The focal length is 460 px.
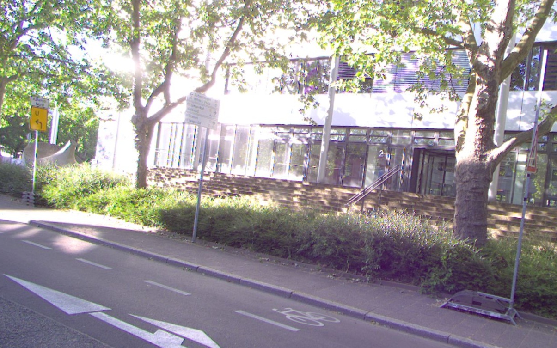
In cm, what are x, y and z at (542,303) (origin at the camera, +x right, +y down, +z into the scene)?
(448, 210, 719)

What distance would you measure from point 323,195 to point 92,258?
11.3 metres

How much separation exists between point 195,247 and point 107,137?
29732 millimetres

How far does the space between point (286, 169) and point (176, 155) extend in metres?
7.98

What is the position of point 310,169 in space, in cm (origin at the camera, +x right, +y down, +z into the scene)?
(234, -29, 3236)

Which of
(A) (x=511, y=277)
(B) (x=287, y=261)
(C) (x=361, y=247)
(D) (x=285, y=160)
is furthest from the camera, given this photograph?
(D) (x=285, y=160)

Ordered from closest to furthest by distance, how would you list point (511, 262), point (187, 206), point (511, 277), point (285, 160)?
point (511, 277) → point (511, 262) → point (187, 206) → point (285, 160)

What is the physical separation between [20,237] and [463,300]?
902 centimetres

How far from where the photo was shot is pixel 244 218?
11.9 meters

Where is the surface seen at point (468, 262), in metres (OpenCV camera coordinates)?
(3.38, 1.51, 7.73)

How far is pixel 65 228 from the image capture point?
39.3 ft

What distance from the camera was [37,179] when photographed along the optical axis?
1695cm

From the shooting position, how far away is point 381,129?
23275 millimetres

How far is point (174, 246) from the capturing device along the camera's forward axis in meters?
11.0

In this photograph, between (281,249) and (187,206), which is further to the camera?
(187,206)

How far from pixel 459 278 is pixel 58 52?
2101 cm

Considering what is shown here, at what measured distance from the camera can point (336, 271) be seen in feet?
30.0

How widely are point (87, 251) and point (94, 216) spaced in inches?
207

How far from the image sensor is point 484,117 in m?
8.26

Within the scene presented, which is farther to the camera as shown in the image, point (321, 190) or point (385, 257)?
point (321, 190)

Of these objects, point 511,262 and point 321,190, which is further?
point 321,190

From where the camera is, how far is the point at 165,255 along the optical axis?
9.66 metres

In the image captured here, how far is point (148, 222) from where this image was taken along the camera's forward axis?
43.1 ft
